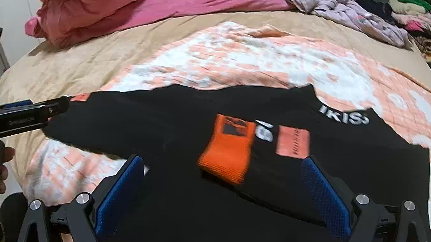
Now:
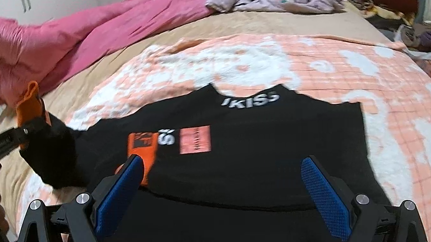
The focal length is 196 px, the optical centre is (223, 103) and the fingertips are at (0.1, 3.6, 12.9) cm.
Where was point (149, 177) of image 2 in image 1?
[245, 175]
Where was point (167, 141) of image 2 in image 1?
[265, 136]
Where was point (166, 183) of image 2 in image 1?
[261, 185]
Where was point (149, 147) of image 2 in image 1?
[243, 138]
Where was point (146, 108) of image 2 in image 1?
[235, 89]
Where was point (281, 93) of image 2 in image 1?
[371, 117]
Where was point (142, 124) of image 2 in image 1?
[226, 106]
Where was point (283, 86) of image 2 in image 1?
[374, 111]
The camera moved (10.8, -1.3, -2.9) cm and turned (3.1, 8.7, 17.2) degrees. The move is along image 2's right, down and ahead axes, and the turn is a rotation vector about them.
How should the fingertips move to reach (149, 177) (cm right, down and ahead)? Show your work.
In image 1: (245, 175)
Lens distortion: too large to triangulate
Estimated depth ≈ 21.8 cm
Right of the camera ≈ -9.2 cm
Down from the camera ≈ 9.2 cm
From the fingertips = (right, down, depth) - fingertips = (-9.2, 9.2, 21.8) - (0.1, 3.6, 12.9) = (-9.3, 5.6, 8.9) cm
Is that point where the fingertips would close? no
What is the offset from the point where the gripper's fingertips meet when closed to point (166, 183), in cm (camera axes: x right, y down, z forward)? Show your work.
In image 1: (261, 185)
Lens distortion: too large to triangulate
Estimated depth ≈ 21.2 cm
Right of the camera ≈ -6.8 cm
Down from the camera ≈ 9.5 cm
From the fingertips = (right, down, depth) - fingertips = (-6.8, 9.5, 21.2) - (0.1, 3.6, 12.9) = (-6.9, 5.9, 8.3) cm
Is that point where the fingertips would close? no
